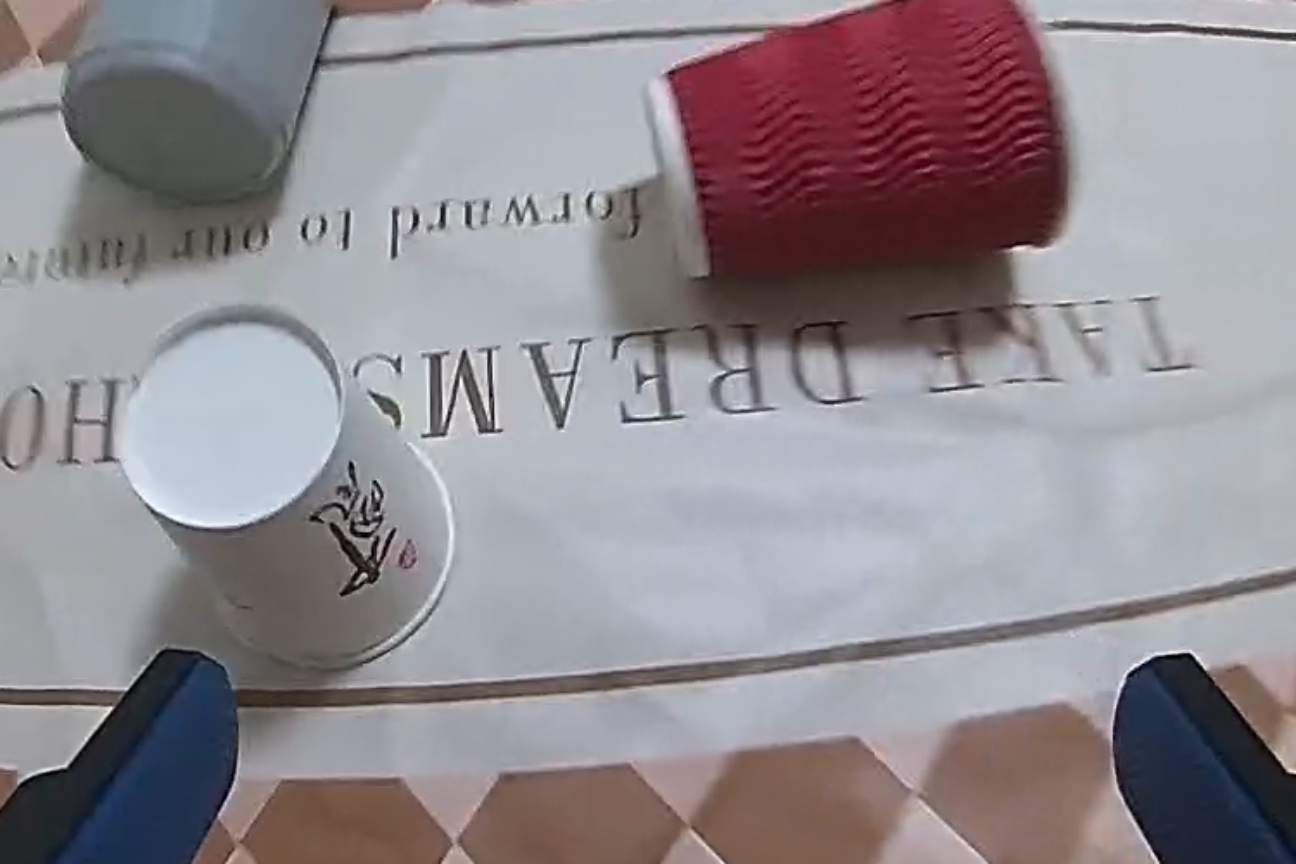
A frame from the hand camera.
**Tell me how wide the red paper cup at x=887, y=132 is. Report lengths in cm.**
7.1 cm.

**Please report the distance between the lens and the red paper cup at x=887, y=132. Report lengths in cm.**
27.5 cm.

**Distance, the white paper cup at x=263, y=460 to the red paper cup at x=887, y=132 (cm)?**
17.6 cm.

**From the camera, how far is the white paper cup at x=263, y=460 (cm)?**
20.7 cm.

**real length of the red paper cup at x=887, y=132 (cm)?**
11.1 cm.

